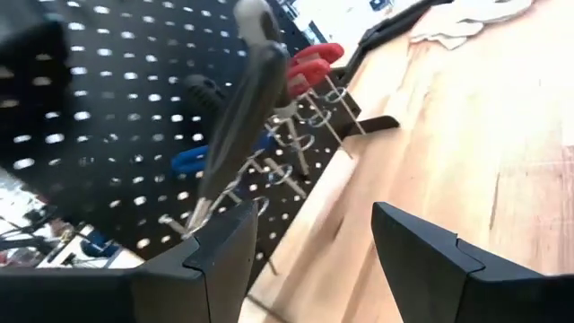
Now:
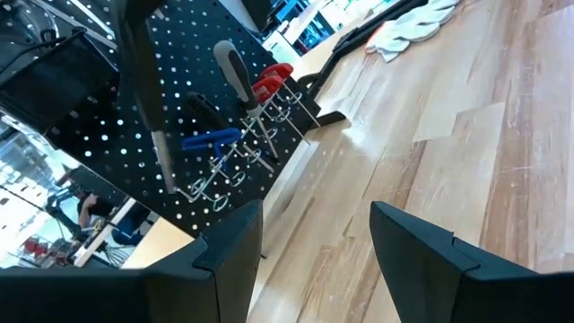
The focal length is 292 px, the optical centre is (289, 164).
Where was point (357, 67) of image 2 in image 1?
[400, 59]
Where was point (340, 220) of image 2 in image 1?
hidden
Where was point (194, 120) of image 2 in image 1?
[197, 118]
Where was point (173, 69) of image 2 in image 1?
[172, 42]
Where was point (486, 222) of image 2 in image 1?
out of view
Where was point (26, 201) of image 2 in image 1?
out of view
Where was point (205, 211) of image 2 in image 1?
hidden
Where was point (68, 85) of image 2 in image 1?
out of view
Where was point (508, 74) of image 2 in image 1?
out of view
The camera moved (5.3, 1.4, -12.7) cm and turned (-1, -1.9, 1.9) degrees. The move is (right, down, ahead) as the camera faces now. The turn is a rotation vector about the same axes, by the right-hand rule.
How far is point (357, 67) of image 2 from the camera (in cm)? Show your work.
In image 1: (400, 59)
Lens distortion: small
Corrected for the turn = (400, 59) rotated by (1, 1.9, -1.9) degrees = (408, 48)
Parallax in x = 408 - 357 = 51 px
Pixels from centre = 408 - 289 = 119 px
Depth = (focal length * move right - pixels from centre * move ahead) / parallax = (292 * 5.3 - 119 * (-12.7)) / 51 = (1547.6 - (-1511.3)) / 51 = 3058.9 / 51 = 60.0 cm
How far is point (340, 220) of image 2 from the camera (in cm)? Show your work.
In image 1: hidden, so can't triangulate
Depth by eye ≈ 32.2 cm
